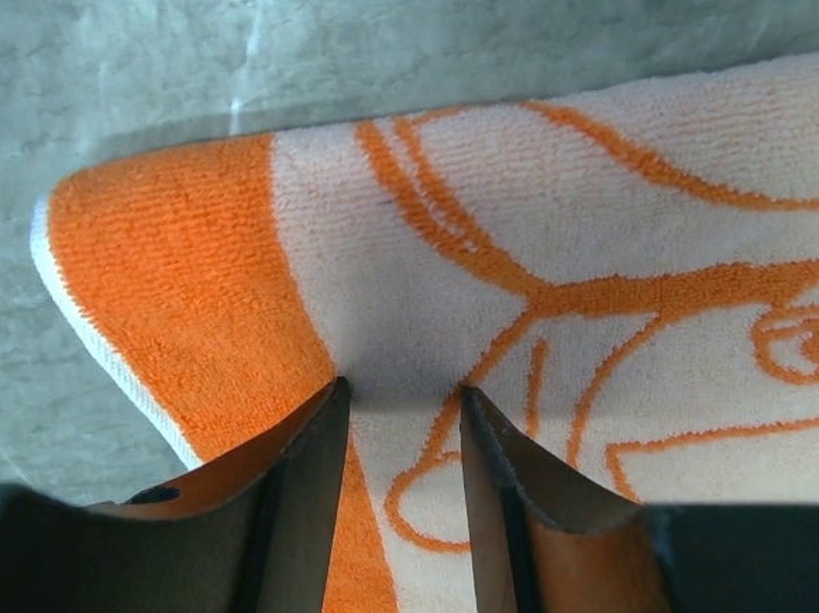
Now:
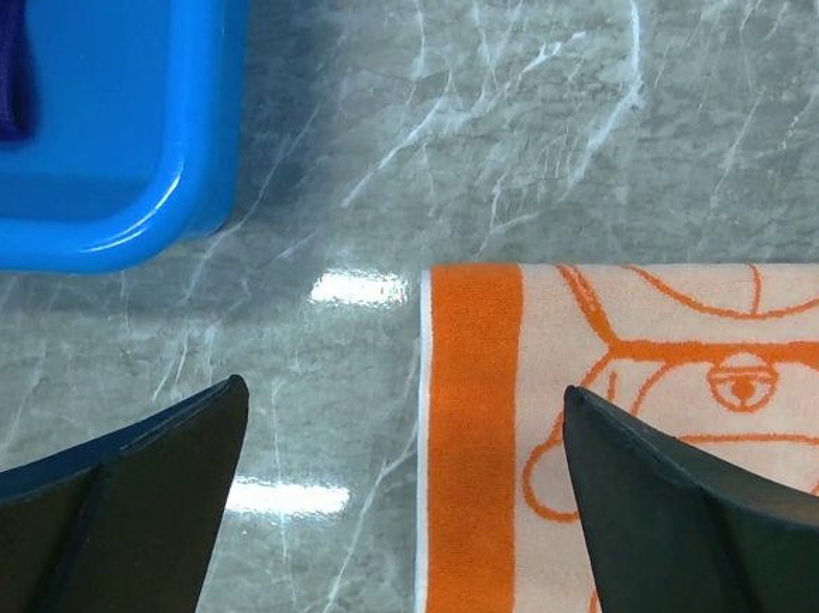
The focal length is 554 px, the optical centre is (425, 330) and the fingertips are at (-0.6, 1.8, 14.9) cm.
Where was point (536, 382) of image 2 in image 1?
[377, 381]
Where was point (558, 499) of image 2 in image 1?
[451, 528]
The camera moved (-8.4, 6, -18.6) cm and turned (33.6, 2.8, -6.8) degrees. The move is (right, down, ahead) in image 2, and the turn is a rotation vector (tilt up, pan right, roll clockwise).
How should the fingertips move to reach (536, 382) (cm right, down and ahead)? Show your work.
Same point in image 1: (377, 381)
Lens distortion: small
Without the rotation = (377, 381) rotated by (-33.6, -2.8, 6.8) degrees = (301, 766)
Parallax in y = 766 - 382 = 384 px
Pixels from centre = 766 - 330 = 436 px
Depth = (focal length * move down - pixels from centre * move ahead) / parallax = (554 * 6 - 436 * (-18.6)) / 384 = (3324 - (-8109.6)) / 384 = 11433.6 / 384 = 29.8 cm
Right of the camera = (x - centre x) * depth / focal length = (536 - 425) * 29.8 / 554 = 6.0 cm
Down from the camera = (y - centre y) * depth / focal length = (382 - 330) * 29.8 / 554 = 2.8 cm
Offset = (right, down, depth) - fingertips = (6.0, 2.8, 29.8) - (-0.6, 1.8, 14.9) = (6.6, 1.0, 14.9) cm
Would the fingertips close on that exact spot? no
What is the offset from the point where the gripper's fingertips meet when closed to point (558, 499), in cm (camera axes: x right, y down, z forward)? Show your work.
Same point in image 1: (451, 528)
Lens distortion: small
Without the rotation = (451, 528) rotated by (-33.6, -2.8, 6.8) degrees = (365, 1073)
Parallax in y = 1073 - 499 = 574 px
Pixels from centre = 1073 - 330 = 743 px
Depth = (focal length * move down - pixels from centre * move ahead) / parallax = (554 * 6 - 743 * (-18.6)) / 574 = (3324 - (-13819.8)) / 574 = 17143.8 / 574 = 29.9 cm
Right of the camera = (x - centre x) * depth / focal length = (558 - 425) * 29.9 / 554 = 7.2 cm
Down from the camera = (y - centre y) * depth / focal length = (499 - 330) * 29.9 / 554 = 9.1 cm
Offset = (right, down, depth) - fingertips = (7.2, 9.1, 29.9) - (-0.6, 1.8, 14.9) = (7.8, 7.3, 15.0) cm
Would the fingertips close on that exact spot? no
